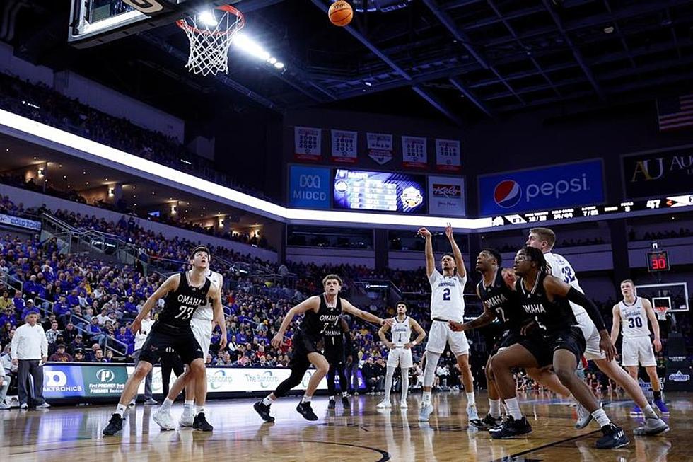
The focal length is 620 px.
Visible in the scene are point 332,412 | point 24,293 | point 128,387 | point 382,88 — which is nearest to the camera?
point 128,387

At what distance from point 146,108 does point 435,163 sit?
734 inches

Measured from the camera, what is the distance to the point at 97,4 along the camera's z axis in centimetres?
834

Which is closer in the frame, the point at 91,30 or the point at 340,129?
the point at 91,30

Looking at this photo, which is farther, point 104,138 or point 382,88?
point 382,88

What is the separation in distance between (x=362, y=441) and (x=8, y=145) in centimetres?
2588

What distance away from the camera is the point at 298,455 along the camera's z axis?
16.5ft

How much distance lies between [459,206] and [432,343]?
32.7 meters

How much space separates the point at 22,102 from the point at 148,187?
8.37m

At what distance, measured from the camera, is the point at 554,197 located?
38.5 metres

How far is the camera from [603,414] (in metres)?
5.52

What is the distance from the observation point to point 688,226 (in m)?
36.8

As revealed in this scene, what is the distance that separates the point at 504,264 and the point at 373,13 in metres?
18.5

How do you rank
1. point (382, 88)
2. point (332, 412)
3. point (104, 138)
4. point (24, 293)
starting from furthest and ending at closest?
1. point (382, 88)
2. point (104, 138)
3. point (24, 293)
4. point (332, 412)

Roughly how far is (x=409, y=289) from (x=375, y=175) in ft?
25.6

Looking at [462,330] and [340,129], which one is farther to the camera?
[340,129]

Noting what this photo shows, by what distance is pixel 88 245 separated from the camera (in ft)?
75.9

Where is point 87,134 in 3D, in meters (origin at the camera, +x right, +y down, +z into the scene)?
(-11.68, -4.33, 27.73)

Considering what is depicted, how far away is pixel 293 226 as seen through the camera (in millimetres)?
39594

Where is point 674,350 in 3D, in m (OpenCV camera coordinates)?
(10.92, 3.98, 20.50)

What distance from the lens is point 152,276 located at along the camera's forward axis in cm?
2338

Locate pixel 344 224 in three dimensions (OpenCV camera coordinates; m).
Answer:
(-0.11, -0.41, 39.41)

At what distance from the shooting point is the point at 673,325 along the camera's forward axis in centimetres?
2827
